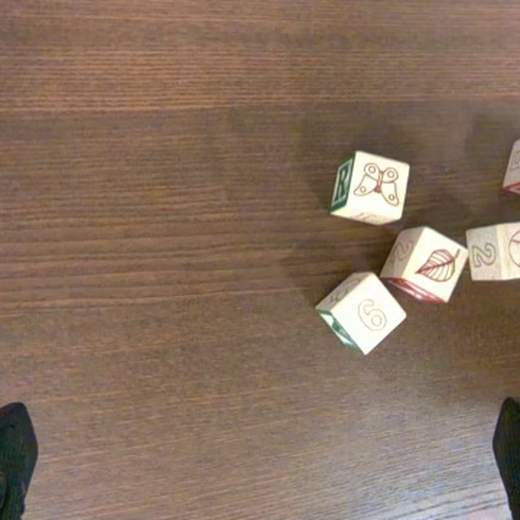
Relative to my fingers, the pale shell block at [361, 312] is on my right.
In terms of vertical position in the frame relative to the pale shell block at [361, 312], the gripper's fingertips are further down.
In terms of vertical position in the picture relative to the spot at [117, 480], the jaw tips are further up.
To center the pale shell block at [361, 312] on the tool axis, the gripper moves 0.05 meters right and 0.06 meters down.
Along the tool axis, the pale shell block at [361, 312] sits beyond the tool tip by 0.13 meters.
